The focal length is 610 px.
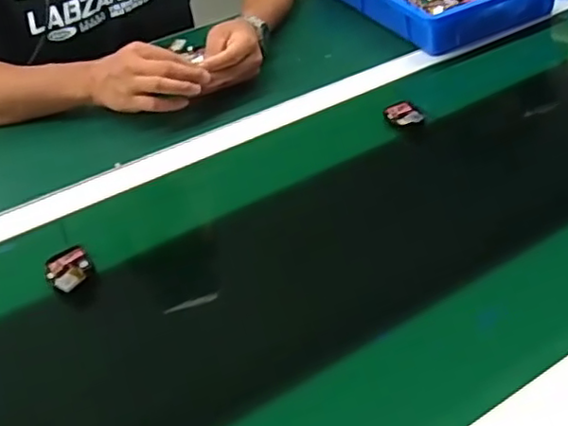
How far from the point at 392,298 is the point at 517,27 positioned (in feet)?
1.45

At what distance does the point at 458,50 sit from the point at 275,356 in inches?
21.13

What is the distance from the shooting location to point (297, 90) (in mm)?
792

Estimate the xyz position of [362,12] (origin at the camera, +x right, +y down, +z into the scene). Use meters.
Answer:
(0.117, -0.300, 0.891)

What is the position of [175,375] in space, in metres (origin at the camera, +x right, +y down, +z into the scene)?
(-0.170, 0.258, 1.023)

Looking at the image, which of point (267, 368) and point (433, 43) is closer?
point (433, 43)

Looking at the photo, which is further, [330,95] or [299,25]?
[299,25]

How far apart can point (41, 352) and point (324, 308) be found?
15.89 inches

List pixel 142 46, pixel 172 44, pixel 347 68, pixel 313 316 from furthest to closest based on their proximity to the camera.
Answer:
pixel 313 316
pixel 172 44
pixel 347 68
pixel 142 46

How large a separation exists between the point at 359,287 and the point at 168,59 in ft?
1.50

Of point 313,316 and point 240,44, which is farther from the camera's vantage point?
point 313,316

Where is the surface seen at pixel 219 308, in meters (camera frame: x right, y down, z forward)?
(-0.105, 0.156, 1.043)

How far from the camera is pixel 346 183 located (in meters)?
0.94

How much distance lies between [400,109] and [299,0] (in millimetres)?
389

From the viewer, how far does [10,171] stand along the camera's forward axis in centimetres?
82.4

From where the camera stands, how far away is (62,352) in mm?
921

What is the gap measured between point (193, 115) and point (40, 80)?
7.30 inches

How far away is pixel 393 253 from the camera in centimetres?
94.3

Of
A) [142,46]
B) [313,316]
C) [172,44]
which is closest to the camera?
[142,46]

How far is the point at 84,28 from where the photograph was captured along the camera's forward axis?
2.967 ft

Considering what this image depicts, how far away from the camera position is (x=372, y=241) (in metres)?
0.94

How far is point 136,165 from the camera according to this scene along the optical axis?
0.69 metres

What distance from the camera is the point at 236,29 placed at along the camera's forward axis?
74.7 centimetres
